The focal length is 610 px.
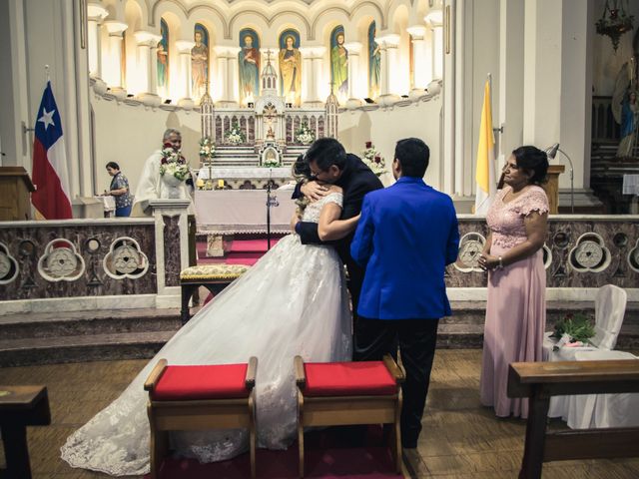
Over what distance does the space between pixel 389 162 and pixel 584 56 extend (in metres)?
8.12

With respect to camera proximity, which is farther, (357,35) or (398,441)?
(357,35)

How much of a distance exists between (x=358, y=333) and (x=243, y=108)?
457 inches

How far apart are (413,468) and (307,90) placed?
13.4m

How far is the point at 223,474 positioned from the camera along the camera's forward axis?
9.23 feet

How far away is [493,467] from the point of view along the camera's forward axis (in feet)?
9.68

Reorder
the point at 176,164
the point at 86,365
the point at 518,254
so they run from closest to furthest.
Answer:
1. the point at 518,254
2. the point at 86,365
3. the point at 176,164

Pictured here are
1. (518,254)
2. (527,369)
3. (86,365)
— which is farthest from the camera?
(86,365)

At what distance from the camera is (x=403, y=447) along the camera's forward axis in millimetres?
3148

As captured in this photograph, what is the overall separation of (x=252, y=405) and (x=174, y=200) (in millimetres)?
3051

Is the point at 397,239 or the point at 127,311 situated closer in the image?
the point at 397,239

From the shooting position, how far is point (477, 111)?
941 centimetres

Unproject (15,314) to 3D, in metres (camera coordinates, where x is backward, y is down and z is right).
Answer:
(-5.13, 0.63, -2.54)

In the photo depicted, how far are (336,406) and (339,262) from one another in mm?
794

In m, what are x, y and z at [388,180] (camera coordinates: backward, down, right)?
(-14.67, -1.42, 1.66)

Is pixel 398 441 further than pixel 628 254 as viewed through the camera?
No

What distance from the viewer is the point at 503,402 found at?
3520 millimetres

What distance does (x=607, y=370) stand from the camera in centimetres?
231

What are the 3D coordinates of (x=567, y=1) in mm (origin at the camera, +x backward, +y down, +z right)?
(-7148, -2772, 2888)

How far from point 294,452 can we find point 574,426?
1586mm

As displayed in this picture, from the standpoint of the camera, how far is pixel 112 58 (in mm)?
12867

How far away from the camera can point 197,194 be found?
8562 millimetres

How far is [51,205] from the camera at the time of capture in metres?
6.79
